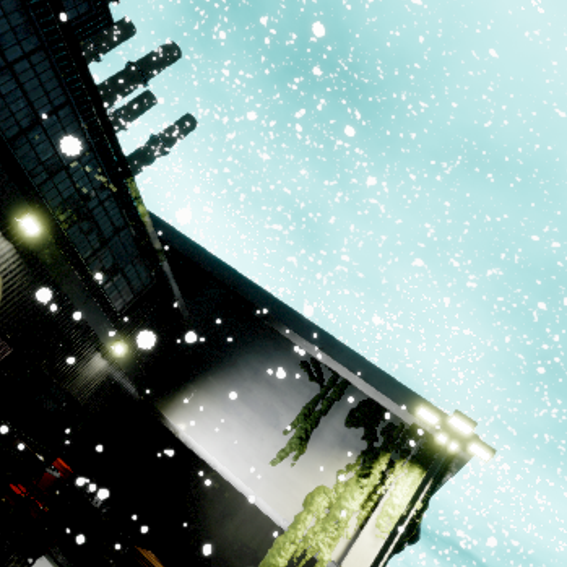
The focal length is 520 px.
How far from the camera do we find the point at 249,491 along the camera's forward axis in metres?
18.4

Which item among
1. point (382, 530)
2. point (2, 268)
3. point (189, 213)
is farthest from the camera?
point (382, 530)

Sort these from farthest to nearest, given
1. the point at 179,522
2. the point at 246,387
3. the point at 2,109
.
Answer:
1. the point at 179,522
2. the point at 246,387
3. the point at 2,109

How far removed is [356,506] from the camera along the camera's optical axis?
16946mm

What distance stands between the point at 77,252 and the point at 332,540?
37.9 ft

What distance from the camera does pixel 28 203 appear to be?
10586 millimetres

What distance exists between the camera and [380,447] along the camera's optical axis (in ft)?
58.6

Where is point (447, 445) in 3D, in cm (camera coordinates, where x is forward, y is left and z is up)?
(1553, -493, -481)

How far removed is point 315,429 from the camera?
726 inches

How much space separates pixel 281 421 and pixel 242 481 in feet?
7.66

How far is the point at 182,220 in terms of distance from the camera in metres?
5.59

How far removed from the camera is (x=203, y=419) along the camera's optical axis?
18.8m

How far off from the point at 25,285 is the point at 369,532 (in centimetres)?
1211

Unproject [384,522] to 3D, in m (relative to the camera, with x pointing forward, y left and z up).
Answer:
(16.22, -3.13, -7.29)

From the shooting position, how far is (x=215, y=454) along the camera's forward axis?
1819 cm

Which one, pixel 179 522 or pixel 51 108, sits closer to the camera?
pixel 51 108

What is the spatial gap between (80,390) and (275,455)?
22.0ft

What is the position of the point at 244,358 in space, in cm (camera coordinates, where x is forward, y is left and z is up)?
(1997, 143, -277)

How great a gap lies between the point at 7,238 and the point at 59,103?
2881mm

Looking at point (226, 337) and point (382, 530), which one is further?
point (226, 337)

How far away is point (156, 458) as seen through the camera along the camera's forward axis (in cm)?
2217

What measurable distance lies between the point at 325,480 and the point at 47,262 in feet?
36.8

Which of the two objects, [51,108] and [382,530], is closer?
[51,108]
